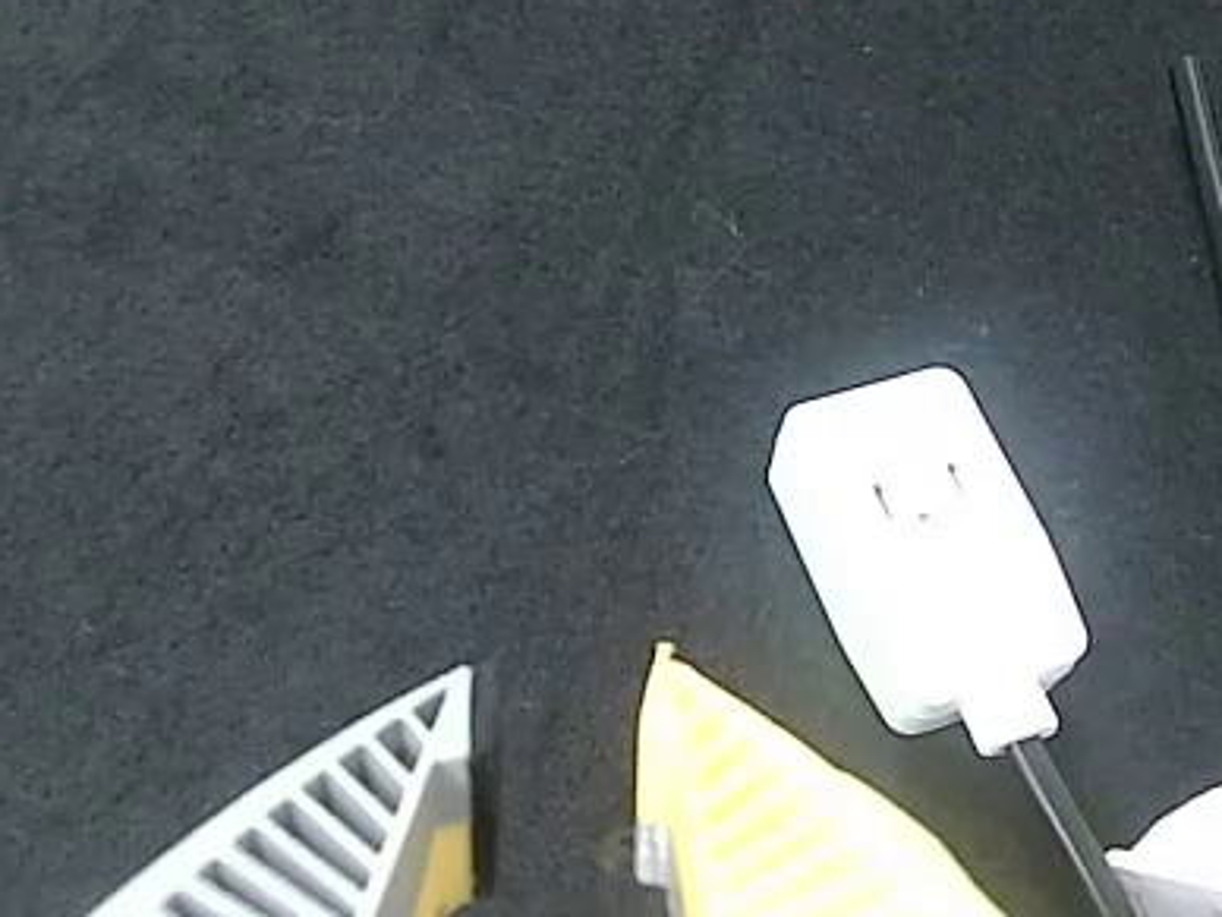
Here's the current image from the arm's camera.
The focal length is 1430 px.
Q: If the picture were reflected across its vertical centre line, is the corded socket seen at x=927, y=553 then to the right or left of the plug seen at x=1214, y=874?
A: right
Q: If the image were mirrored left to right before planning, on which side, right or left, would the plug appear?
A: left
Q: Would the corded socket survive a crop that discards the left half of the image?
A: yes
